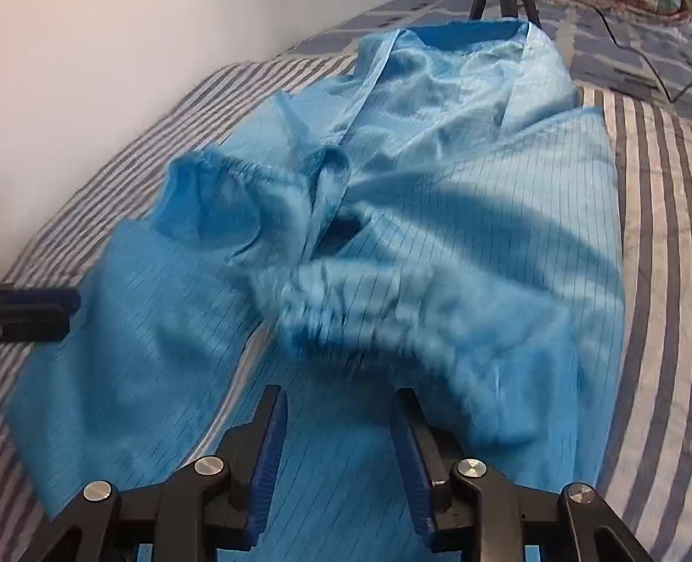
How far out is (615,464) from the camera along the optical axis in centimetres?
11.8

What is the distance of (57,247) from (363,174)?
323mm

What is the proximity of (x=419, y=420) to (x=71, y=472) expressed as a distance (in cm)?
17.7

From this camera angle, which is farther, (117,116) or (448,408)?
(117,116)

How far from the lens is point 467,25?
1.121ft

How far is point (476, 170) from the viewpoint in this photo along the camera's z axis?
8.08 inches

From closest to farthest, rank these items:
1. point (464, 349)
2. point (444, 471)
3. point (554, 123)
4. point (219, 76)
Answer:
1. point (444, 471)
2. point (464, 349)
3. point (554, 123)
4. point (219, 76)

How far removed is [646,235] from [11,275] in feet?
1.96

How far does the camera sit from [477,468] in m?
0.07

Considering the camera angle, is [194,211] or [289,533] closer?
[289,533]

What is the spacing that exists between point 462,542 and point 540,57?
35.8 centimetres

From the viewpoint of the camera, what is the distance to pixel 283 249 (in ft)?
0.66

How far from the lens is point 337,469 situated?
0.13 metres

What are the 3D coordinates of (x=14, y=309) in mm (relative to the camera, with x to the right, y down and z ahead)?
(-162, 12, 132)

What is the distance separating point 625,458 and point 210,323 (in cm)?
20.6

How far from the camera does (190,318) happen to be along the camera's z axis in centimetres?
17.8

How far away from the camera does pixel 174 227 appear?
0.24 meters

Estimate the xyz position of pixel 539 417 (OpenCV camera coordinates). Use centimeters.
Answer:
(5.5, 3.8, 9.2)

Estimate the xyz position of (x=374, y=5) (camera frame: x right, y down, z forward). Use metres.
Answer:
(0.078, -0.679, 0.751)

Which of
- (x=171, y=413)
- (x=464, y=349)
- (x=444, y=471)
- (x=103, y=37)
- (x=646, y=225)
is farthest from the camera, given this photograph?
(x=103, y=37)

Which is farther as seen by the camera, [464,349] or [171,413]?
[171,413]

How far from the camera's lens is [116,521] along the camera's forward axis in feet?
0.17

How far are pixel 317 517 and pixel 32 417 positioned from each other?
184 millimetres
